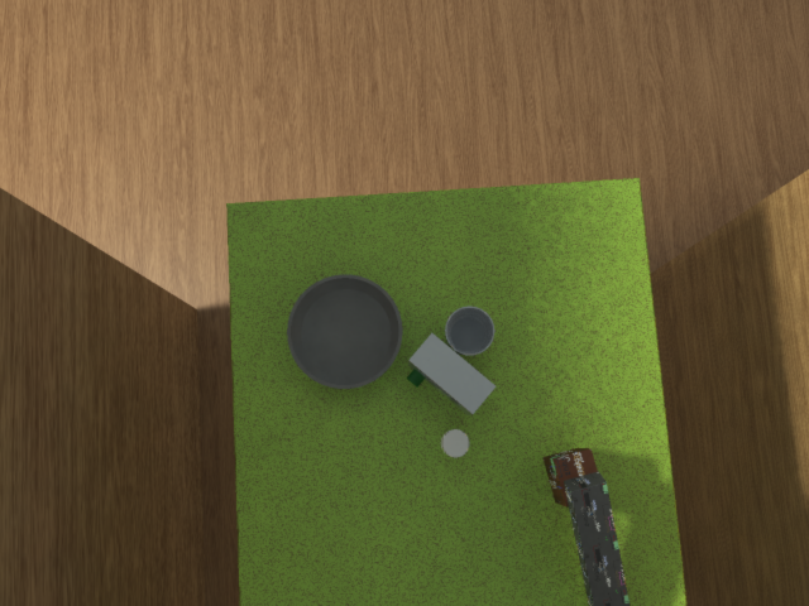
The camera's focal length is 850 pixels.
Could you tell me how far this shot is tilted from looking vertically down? 9 degrees
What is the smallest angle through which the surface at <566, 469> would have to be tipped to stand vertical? 90 degrees
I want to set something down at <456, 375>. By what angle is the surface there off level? 0 degrees
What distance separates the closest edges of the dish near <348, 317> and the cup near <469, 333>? 2.1 in
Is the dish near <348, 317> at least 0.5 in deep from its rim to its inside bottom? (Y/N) Y
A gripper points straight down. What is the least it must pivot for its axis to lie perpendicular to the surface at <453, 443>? 0 degrees
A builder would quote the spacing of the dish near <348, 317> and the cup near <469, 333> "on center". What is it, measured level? 5.9 in
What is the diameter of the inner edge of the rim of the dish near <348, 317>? 5.2 in
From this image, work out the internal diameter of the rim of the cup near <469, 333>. 2.2 in
